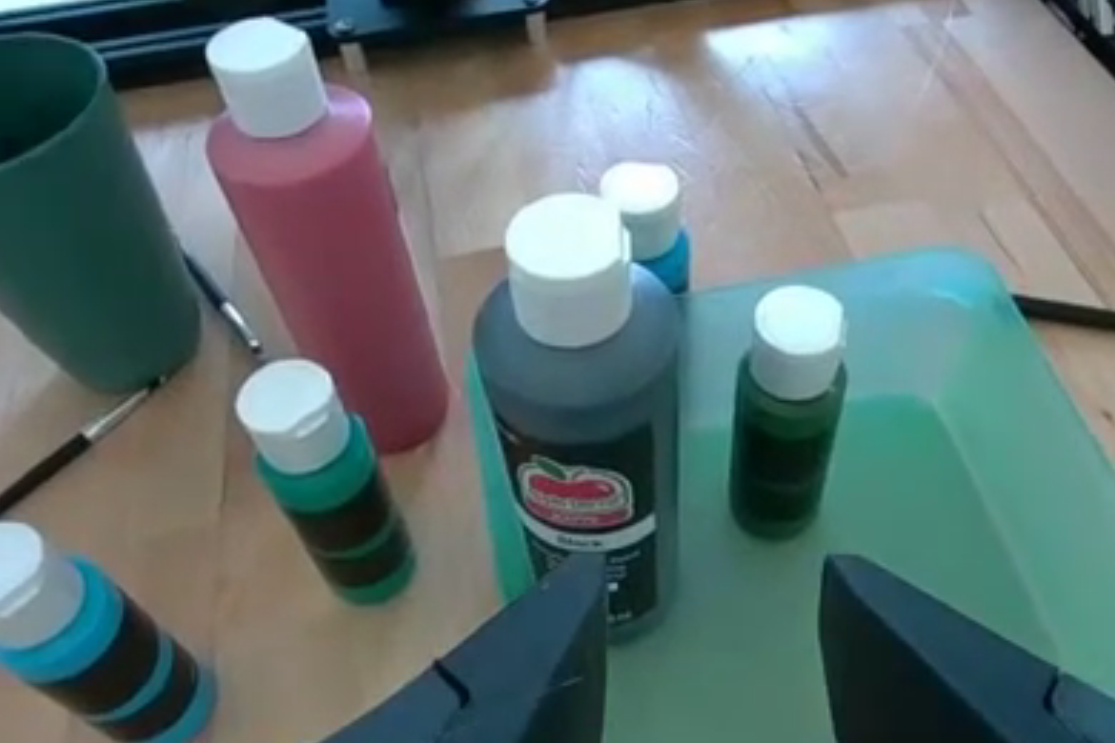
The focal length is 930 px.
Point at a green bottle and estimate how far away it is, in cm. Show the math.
Location: (793, 370)
Endpoints: (735, 408), (840, 417)
Size in the image = √((840 - 735)² + (417 - 408)²) = 105 px
True size ≈ 3.2 cm
Distance = focal length · true size / size in the image = 930 · 3.2 / 105 = 28.3 cm
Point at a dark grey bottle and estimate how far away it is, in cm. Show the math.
Location: (576, 332)
Endpoints: (496, 415), (676, 415)
Size in the image = 676 - 496 = 180 px
True size ≈ 4.3 cm
Distance = focal length · true size / size in the image = 930 · 4.3 / 180 = 22.2 cm
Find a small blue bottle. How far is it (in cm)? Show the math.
Location: (67, 632)
Endpoints: (42, 689), (112, 582)
Size in the image = √((112 - 42)² + (689 - 582)²) = 128 px
True size ≈ 3.3 cm
Distance = focal length · true size / size in the image = 930 · 3.3 / 128 = 24.0 cm
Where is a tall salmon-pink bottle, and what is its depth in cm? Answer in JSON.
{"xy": [295, 164], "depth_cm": 26.3}
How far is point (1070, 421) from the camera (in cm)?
30.8
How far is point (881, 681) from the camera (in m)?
0.08
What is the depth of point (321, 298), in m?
0.30
